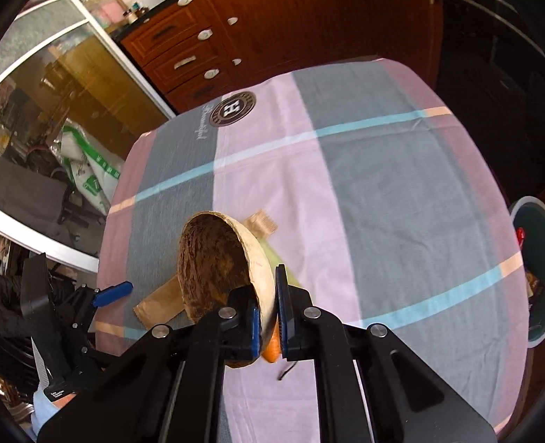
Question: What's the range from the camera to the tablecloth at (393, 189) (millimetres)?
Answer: 184 millimetres

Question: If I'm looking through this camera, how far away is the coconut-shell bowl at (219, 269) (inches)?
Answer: 6.0 inches

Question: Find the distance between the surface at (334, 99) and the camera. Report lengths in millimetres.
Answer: 253 millimetres

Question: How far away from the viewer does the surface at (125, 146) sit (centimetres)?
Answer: 76.1 centimetres

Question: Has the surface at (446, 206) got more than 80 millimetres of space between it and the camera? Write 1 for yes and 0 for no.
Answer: 1

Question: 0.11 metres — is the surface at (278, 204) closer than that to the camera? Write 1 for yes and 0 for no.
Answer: 0

